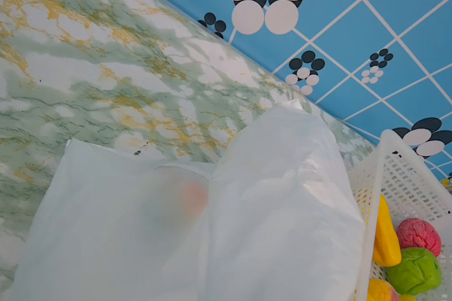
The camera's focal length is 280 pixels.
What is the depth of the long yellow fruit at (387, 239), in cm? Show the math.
True span ~ 9.5 cm
Opposite edges: (387, 203), (387, 266)
Span in the image = 266 - 203 = 63 px
Distance from the camera = focal length * true span / span in the image = 280 * 9.5 / 63 = 42.2 cm
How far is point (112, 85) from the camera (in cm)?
34.1
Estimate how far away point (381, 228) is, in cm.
43.6
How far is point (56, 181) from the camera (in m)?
0.27
